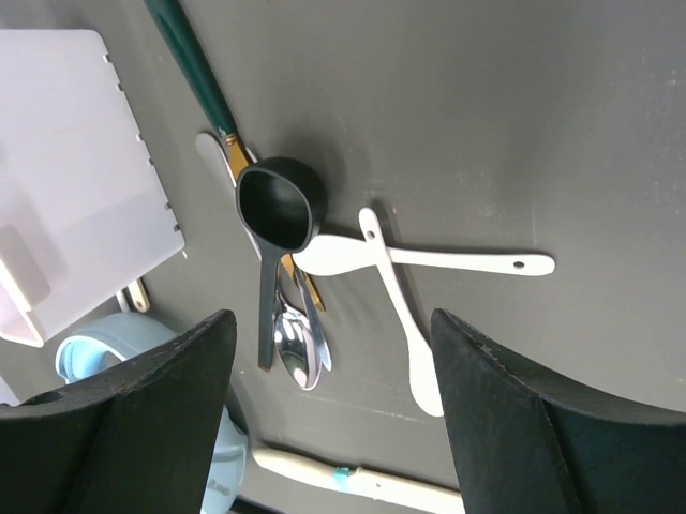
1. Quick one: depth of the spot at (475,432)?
About 10.2 cm from the camera.
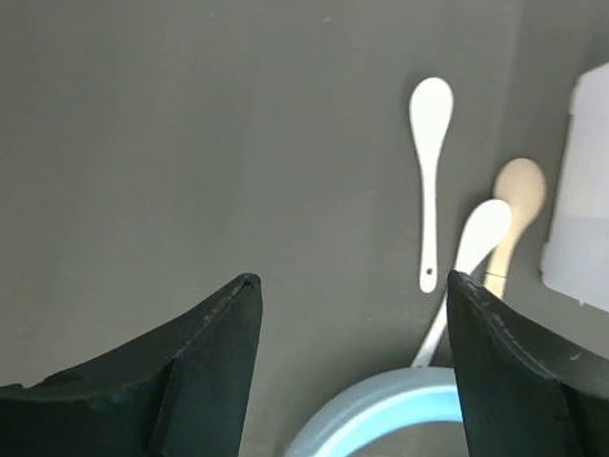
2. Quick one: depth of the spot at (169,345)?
About 9.3 cm from the camera.
